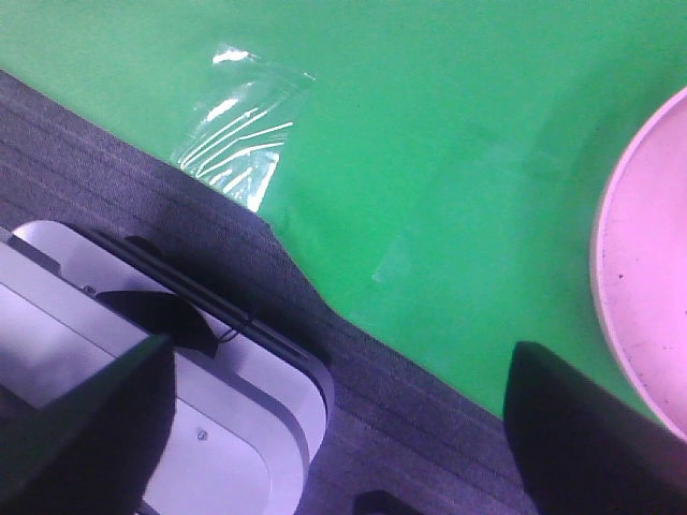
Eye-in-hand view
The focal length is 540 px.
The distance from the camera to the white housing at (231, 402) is 562 mm.
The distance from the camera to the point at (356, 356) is 1152 mm.
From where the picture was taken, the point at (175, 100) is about 312 mm away.
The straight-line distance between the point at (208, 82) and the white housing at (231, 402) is 366 mm.
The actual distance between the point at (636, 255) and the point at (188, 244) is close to 1042 mm.
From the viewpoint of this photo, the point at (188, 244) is 1194 mm away.
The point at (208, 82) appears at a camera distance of 309 mm.
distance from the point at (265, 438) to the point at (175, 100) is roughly 371 mm
